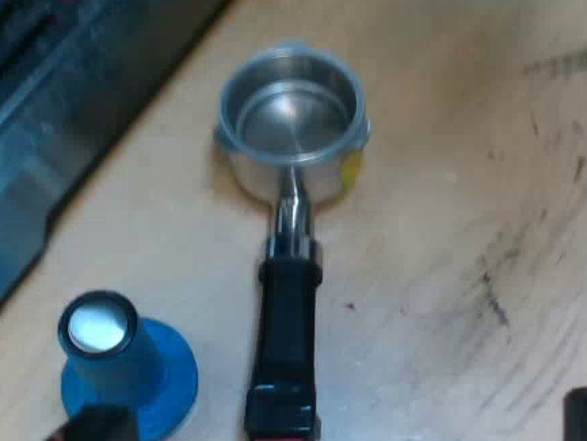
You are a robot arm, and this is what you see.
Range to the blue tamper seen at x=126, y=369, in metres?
Approximately 0.269 m.
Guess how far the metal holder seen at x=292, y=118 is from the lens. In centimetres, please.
Approximately 36.0 cm.
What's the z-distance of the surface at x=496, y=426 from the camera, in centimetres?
Approximately 31.8 cm.
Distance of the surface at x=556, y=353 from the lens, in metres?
Approximately 0.332 m.
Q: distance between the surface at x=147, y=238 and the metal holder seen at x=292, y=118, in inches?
Approximately 3.2 in.
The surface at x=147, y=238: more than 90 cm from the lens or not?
Nope.
